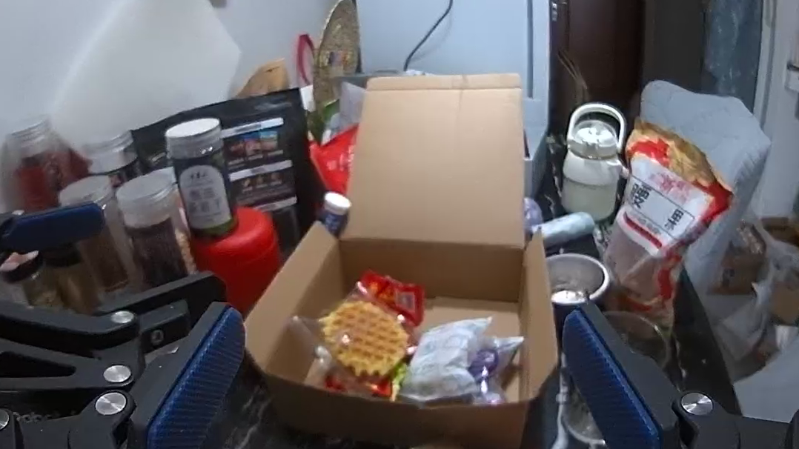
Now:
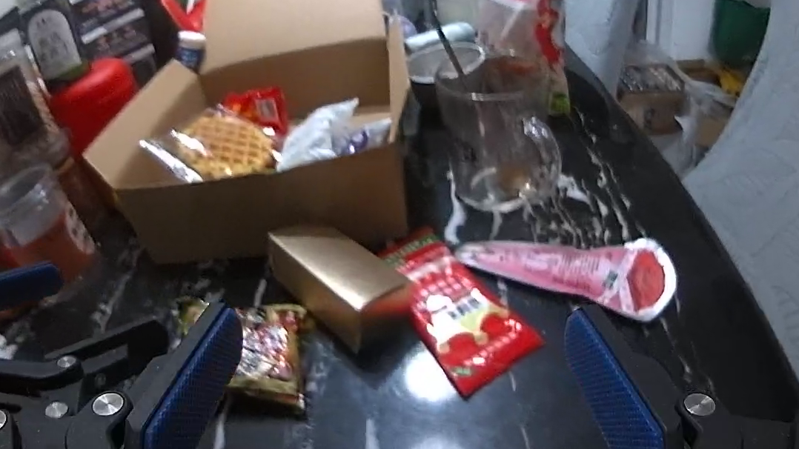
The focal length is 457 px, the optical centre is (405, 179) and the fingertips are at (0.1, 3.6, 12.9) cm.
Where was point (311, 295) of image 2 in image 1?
out of view
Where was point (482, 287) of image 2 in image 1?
out of view
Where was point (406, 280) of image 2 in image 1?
out of view
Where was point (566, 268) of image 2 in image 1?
out of view
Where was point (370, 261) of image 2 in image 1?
out of view
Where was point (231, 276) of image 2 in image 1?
out of view
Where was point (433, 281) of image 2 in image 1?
out of view
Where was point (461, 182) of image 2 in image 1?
[568, 409]
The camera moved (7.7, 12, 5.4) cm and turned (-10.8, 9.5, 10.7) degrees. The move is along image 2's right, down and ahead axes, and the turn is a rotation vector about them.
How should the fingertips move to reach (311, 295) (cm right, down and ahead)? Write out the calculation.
Same point in image 1: out of view, so can't triangulate
Depth by eye: about 28.5 cm
Right of the camera: about -6.0 cm
Down from the camera: about 7.5 cm
Offset = (right, down, depth) - fingertips = (-6.0, 7.5, 28.5) - (0.1, 3.6, 12.9) = (-6.1, 3.9, 15.6) cm
If I closed now, would that point be between the fingertips? no
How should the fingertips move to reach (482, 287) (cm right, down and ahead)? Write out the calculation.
Same point in image 1: out of view, so can't triangulate
Depth by eye: about 29.7 cm
Right of the camera: about 5.2 cm
Down from the camera: about 7.2 cm
Offset = (right, down, depth) - fingertips = (5.2, 7.2, 29.7) - (0.1, 3.6, 12.9) = (5.1, 3.6, 16.8) cm
If I closed now, would that point be between the fingertips? no
